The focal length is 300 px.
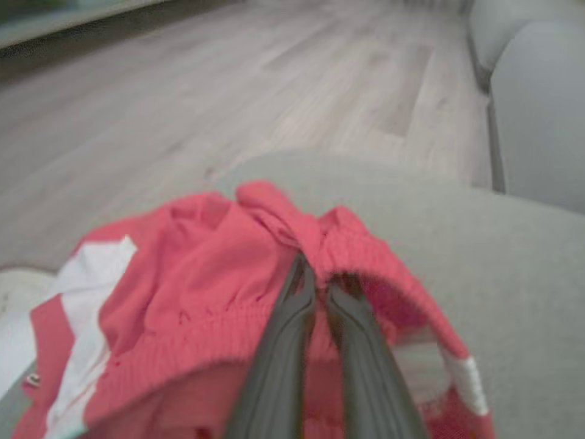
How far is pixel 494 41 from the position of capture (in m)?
1.260

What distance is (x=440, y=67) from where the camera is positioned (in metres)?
1.571

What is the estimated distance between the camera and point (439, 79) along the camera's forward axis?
144.5 centimetres

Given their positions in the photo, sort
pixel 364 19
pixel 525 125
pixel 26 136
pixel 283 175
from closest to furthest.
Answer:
1. pixel 283 175
2. pixel 525 125
3. pixel 26 136
4. pixel 364 19

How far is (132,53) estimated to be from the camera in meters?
1.475

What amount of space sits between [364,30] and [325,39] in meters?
0.399

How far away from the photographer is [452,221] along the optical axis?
22.7 centimetres

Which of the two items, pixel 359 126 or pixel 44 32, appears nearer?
pixel 359 126

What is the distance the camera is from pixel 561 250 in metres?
0.204

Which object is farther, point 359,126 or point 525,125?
point 359,126

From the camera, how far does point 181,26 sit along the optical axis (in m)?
1.805

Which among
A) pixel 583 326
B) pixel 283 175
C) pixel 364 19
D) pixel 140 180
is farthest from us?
pixel 364 19

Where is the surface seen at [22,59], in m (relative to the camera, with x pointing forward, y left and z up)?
(1.391, 1.200, 0.712)

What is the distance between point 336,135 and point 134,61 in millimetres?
1017

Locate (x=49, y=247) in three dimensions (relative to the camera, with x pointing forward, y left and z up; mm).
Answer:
(665, 517, -60)

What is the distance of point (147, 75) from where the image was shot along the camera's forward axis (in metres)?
1.302

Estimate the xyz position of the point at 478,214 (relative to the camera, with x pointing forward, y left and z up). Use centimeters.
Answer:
(23.5, -15.5, 0.5)

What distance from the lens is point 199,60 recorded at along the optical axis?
1.441 m

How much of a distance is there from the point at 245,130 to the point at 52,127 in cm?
60.8

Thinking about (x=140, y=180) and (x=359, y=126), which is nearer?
(x=140, y=180)

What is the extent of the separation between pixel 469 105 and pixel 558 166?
3.019ft

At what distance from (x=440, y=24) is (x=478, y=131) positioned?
171.2cm

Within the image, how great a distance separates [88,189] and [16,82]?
2.776ft
